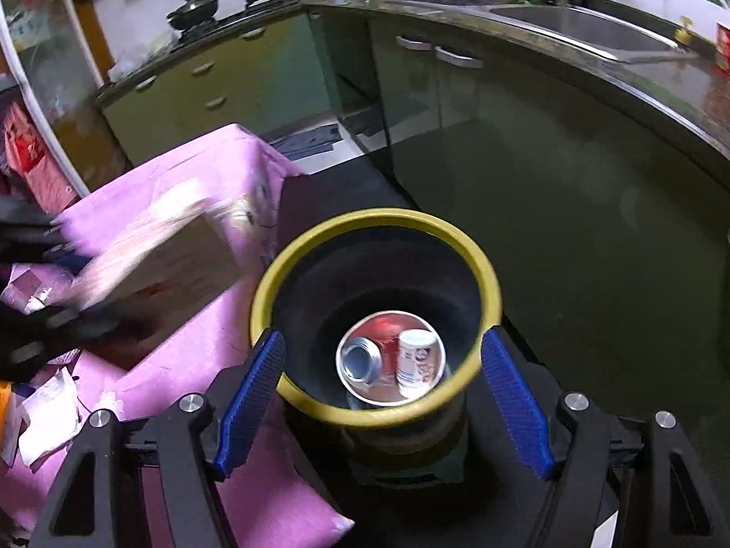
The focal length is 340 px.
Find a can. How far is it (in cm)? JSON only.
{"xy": [416, 365], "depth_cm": 39.2}
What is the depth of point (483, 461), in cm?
69.9
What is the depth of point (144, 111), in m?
1.418
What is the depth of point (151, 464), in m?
0.057
